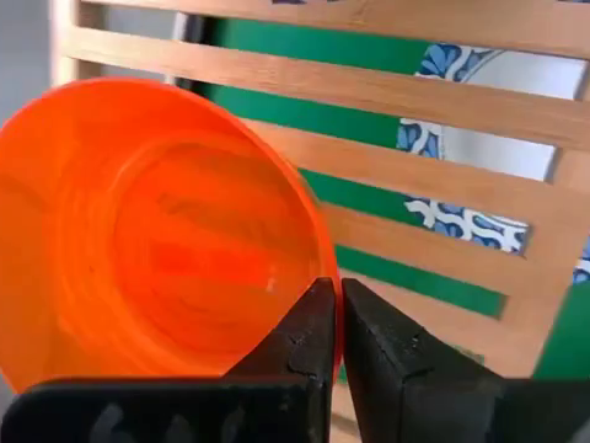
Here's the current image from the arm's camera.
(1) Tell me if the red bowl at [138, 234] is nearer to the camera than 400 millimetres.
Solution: Yes.
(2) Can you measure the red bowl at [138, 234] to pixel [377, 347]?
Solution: Approx. 11.6 centimetres.
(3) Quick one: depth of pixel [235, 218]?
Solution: Approx. 14.8 centimetres.
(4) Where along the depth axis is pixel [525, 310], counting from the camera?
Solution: Approx. 14.7 centimetres.
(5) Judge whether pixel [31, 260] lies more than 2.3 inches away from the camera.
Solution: Yes.
